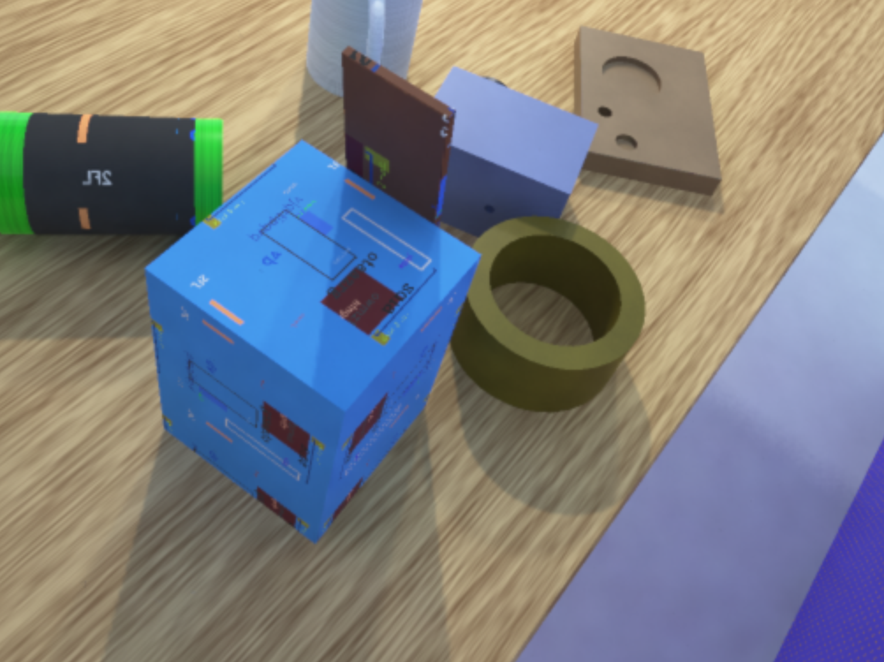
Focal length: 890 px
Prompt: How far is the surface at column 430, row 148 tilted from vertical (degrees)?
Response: ~12°

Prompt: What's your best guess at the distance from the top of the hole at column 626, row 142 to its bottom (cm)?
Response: ~0.5 centimeters

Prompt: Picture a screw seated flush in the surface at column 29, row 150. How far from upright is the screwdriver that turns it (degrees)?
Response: ~21°

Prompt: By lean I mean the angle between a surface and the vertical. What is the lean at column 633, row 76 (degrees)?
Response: ~89°

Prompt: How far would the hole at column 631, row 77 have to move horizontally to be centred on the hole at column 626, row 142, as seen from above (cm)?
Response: ~7.3 centimeters

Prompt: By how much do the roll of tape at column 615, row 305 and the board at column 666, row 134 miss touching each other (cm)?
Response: ~9.7 centimeters

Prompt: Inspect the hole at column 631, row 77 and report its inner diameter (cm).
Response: ~4.7 centimeters

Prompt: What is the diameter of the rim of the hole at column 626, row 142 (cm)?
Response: ~1.6 centimeters

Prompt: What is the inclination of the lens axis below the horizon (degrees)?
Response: ~55°

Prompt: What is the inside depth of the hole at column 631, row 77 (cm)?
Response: ~0.5 centimeters

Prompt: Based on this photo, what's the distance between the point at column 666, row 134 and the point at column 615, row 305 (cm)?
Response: ~18.7 centimeters

